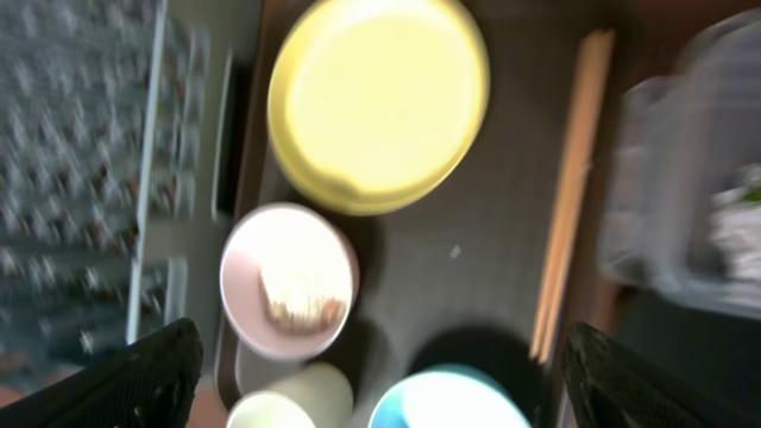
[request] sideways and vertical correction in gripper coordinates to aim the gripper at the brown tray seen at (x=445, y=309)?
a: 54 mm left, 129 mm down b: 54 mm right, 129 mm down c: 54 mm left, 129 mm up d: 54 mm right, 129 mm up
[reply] b
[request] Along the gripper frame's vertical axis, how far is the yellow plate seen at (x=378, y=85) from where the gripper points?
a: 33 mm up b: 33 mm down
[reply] a
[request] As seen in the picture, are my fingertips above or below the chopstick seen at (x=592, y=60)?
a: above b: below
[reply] b
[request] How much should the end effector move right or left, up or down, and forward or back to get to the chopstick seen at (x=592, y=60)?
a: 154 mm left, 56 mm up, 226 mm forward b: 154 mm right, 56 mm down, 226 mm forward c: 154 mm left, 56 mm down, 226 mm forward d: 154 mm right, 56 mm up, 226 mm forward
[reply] d
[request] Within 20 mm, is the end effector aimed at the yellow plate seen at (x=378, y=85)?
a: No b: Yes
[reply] a
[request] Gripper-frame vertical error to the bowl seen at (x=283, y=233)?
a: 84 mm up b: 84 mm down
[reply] b
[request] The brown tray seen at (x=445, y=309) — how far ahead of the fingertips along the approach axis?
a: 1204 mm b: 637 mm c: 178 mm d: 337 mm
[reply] c
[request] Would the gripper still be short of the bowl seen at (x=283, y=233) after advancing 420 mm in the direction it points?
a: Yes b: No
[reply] b
